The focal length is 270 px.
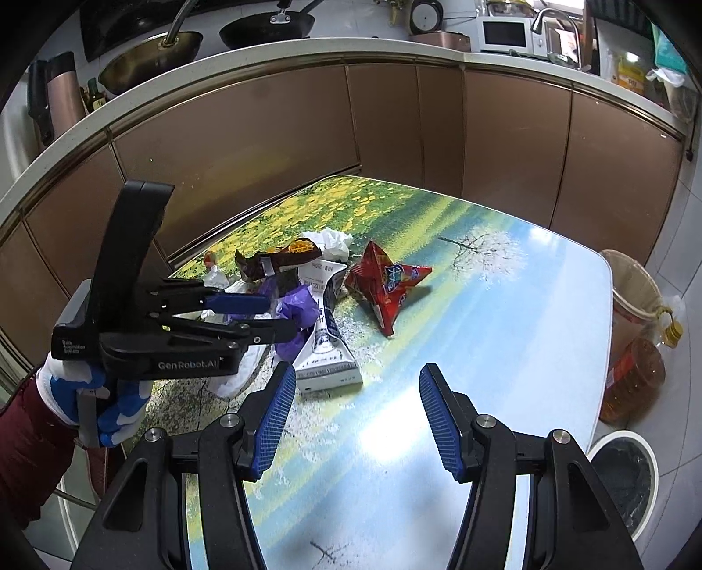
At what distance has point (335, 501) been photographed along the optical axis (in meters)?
0.152

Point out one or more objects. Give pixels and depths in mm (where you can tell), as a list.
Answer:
- white-rimmed bin (628,474)
- flattened white carton (325,351): 206 mm
- oil bottle (636,377)
- beige waste bin (632,298)

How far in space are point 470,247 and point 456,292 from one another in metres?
0.088

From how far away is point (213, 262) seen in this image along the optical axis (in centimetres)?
30.9

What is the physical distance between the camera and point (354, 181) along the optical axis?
52.7cm

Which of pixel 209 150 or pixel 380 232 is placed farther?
pixel 209 150

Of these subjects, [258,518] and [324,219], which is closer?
[258,518]

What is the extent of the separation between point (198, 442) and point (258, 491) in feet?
0.484

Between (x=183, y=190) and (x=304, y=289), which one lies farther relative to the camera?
(x=183, y=190)

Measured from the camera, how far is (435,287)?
0.285m

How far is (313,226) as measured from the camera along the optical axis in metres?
0.414

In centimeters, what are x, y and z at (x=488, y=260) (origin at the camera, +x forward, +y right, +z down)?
(30.5, 16.3, -4.7)

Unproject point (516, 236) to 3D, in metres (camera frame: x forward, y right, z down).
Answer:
(0.331, 0.227, -0.088)

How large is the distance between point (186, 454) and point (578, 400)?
0.271 m

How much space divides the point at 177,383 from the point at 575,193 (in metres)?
1.204

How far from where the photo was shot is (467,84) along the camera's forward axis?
2.508 feet

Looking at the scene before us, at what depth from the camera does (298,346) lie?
226mm

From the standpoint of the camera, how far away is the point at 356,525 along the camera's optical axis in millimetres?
137
